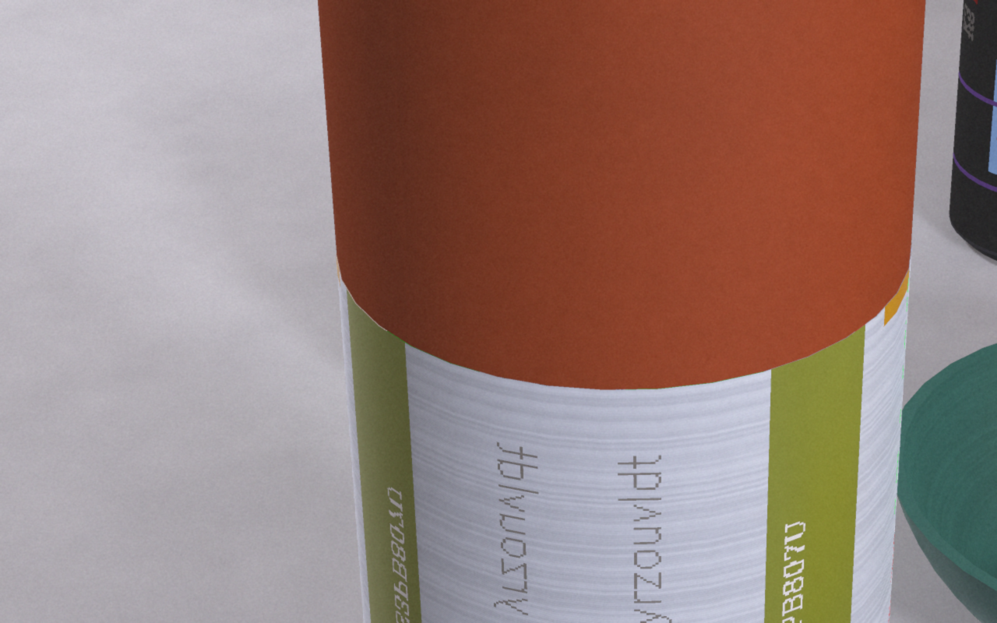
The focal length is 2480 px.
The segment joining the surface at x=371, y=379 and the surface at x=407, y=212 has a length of four centimetres.
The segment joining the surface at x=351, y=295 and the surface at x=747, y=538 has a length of seven centimetres.
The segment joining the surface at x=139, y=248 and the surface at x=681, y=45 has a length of forty-one centimetres.
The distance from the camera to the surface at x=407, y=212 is thirty-four centimetres.
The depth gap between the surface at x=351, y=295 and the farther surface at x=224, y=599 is nineteen centimetres.
